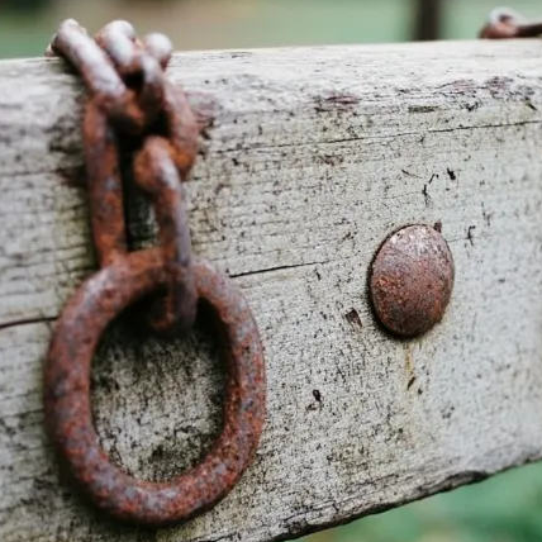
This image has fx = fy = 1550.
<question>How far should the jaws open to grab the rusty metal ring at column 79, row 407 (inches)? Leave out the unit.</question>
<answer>2.7</answer>
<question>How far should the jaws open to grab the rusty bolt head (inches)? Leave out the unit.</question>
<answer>1.3</answer>
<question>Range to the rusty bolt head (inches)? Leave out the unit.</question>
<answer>17.6</answer>
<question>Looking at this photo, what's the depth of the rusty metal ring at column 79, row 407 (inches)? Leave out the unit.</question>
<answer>15.0</answer>
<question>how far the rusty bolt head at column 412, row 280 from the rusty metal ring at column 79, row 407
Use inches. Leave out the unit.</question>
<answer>4.3</answer>
